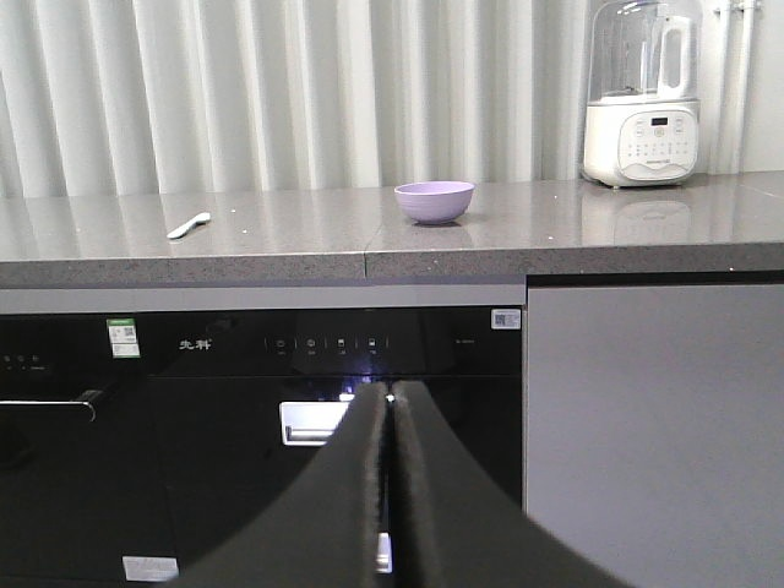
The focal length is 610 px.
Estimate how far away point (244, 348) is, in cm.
93.5
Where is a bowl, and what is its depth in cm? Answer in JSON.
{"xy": [433, 202], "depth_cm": 96.3}
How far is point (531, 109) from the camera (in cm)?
138.3
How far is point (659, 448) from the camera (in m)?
0.902
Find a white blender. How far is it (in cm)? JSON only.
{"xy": [642, 91], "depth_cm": 123.1}
